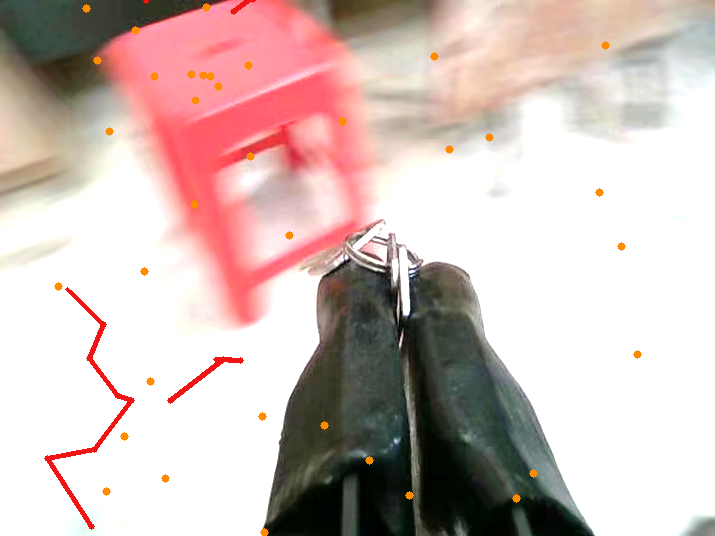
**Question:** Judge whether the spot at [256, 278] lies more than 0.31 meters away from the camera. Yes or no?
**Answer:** Yes.

